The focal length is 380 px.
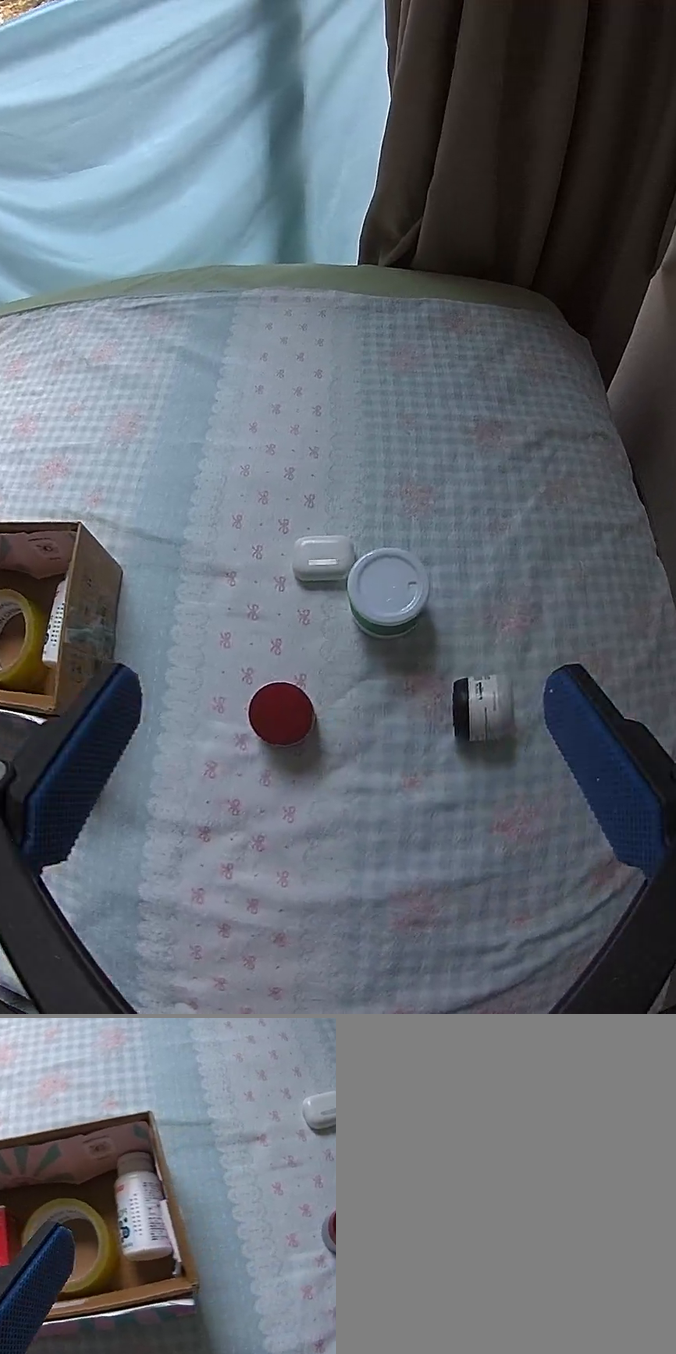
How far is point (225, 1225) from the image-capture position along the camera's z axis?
41.2cm

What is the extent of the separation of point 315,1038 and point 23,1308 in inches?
20.28

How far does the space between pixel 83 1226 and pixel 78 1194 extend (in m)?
0.04

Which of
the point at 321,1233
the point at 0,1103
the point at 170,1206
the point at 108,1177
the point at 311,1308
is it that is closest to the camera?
the point at 170,1206

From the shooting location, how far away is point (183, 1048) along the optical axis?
0.49 meters

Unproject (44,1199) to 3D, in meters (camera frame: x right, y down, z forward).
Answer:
(-0.142, 0.019, 0.429)

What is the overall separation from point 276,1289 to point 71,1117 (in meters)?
0.31

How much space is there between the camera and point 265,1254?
0.40 metres

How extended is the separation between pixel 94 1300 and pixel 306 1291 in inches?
8.33

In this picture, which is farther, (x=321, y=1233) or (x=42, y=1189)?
(x=42, y=1189)

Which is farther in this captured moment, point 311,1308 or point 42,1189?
point 42,1189

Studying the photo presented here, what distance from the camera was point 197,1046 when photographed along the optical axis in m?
0.49

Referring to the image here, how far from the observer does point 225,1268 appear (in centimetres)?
39.5

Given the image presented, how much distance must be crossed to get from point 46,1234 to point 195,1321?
29.6 cm

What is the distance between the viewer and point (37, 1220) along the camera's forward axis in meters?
0.39

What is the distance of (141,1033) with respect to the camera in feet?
1.66

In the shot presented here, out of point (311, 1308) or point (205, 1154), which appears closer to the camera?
point (311, 1308)

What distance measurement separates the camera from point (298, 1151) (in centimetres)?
43.0

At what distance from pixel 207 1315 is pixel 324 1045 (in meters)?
0.38

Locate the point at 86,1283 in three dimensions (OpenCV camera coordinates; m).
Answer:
(-0.080, 0.095, 0.359)

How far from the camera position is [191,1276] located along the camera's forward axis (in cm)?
30.1

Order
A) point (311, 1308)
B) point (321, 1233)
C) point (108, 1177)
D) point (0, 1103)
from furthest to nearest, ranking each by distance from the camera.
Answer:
point (0, 1103)
point (108, 1177)
point (321, 1233)
point (311, 1308)

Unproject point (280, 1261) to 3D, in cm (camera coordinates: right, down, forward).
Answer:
(11.5, 8.2, 39.1)
